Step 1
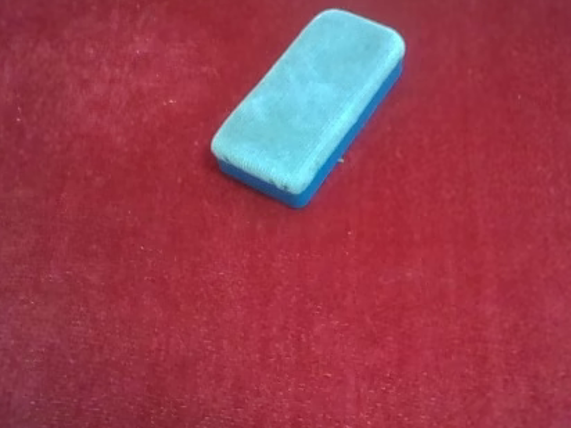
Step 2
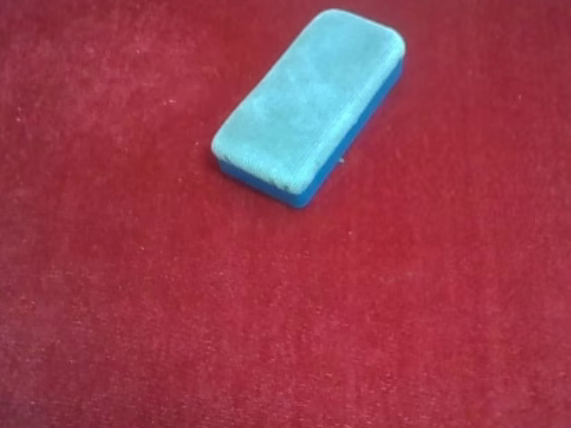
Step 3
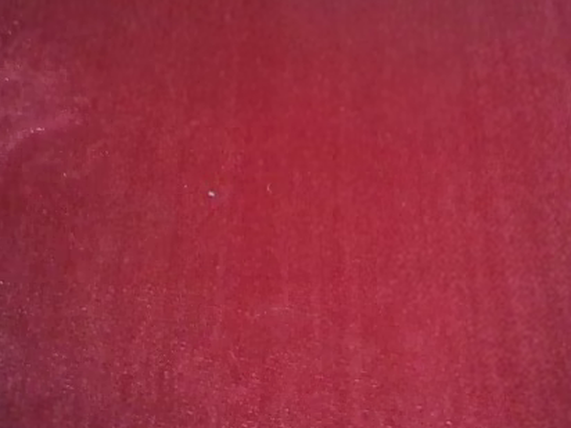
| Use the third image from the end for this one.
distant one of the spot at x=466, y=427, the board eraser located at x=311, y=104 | board eraser located at x=311, y=104 |
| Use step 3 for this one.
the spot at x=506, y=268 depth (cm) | 42 |
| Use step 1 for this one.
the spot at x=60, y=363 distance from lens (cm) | 40 |
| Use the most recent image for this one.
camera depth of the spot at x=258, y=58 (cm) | 50 |
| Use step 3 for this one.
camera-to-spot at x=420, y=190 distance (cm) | 45 |
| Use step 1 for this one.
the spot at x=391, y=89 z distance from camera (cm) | 47 |
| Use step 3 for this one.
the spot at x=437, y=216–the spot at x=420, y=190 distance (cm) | 2 |
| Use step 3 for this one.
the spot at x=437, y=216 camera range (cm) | 44 |
